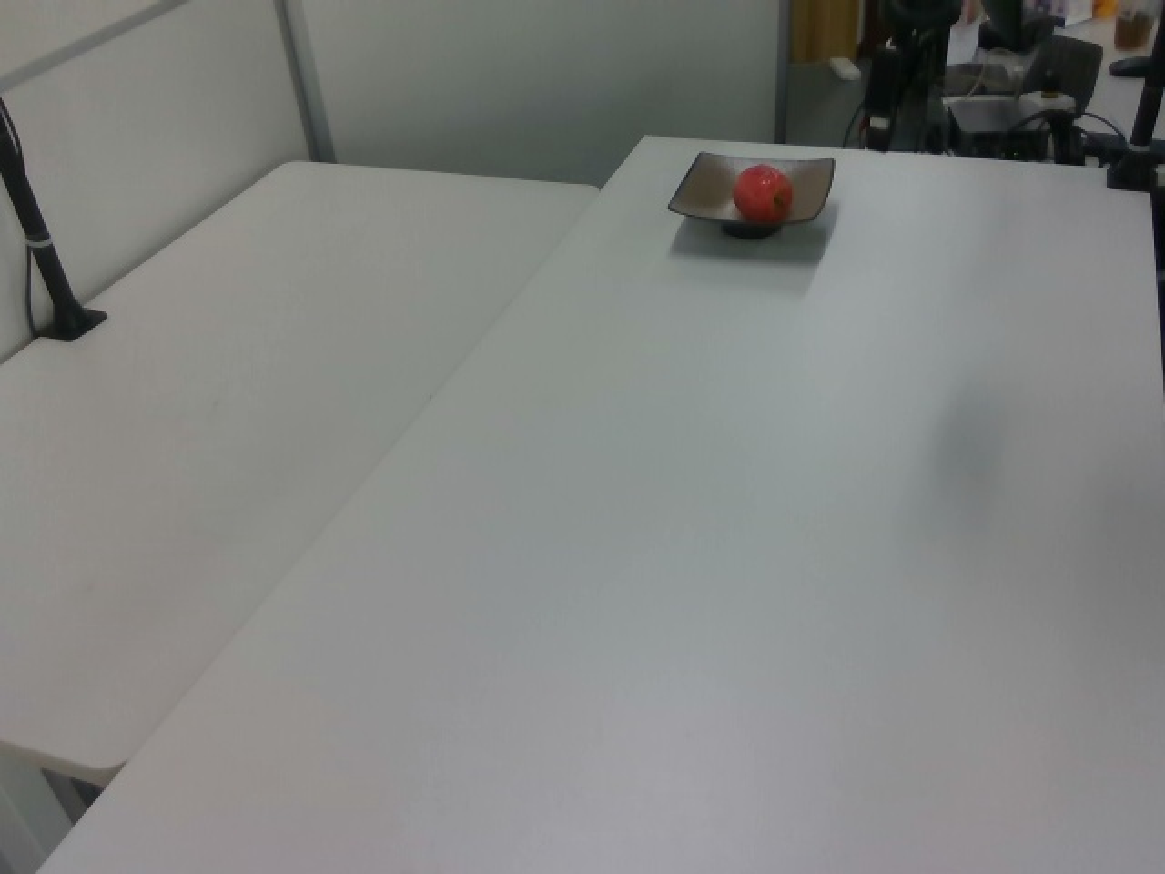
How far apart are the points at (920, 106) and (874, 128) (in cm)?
10.1
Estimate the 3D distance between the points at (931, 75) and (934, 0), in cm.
10.9
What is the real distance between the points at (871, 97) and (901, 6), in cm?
8.2
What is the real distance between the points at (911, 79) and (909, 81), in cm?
0.2
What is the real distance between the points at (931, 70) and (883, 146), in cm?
9.6
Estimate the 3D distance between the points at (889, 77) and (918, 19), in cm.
5.7
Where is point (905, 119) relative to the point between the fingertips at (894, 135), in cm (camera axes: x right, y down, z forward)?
2.0, -2.5, 3.1
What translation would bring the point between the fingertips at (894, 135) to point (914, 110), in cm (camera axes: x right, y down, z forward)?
2.6, -3.2, 2.1
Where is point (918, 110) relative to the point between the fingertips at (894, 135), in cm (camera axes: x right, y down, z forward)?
2.9, -3.1, 1.9
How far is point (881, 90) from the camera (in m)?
1.05
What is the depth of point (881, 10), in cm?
103.3
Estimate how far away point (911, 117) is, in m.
1.14
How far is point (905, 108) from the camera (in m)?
1.14
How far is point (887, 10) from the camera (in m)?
1.02
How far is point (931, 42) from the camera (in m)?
1.06
